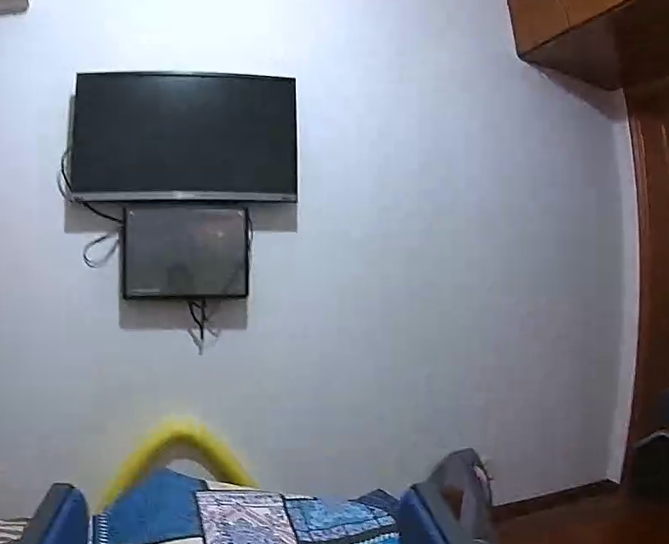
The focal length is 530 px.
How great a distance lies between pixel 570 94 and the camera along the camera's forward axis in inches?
90.32

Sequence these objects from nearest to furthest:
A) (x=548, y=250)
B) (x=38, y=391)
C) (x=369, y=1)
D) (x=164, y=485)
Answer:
(x=164, y=485) < (x=38, y=391) < (x=369, y=1) < (x=548, y=250)

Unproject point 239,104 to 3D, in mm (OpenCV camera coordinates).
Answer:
(-295, -564, 1668)

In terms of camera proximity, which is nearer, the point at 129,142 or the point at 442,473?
the point at 129,142

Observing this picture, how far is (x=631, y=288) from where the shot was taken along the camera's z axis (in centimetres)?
234.1

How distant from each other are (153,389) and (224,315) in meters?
0.337

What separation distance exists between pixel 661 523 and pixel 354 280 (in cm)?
187.0

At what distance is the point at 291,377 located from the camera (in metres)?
1.764

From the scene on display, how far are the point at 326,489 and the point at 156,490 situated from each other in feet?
3.326

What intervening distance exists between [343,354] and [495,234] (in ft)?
2.667

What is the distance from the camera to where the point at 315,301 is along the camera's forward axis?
1803 millimetres

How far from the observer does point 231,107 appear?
1.658 metres

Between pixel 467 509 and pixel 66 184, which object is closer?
pixel 66 184

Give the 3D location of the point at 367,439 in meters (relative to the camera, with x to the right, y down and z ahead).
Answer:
(0.133, 0.609, 1.861)

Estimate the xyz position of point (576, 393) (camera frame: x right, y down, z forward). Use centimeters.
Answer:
(116.4, 52.0, 224.9)

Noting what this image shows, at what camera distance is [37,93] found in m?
1.501

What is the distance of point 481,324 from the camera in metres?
2.044

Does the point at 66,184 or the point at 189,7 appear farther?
the point at 189,7

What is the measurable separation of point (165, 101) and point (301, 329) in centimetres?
89.2

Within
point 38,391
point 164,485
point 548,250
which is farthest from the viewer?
point 548,250

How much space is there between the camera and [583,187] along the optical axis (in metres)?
2.291

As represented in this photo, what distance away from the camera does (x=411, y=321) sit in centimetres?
193.0

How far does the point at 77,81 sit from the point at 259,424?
1.312 metres
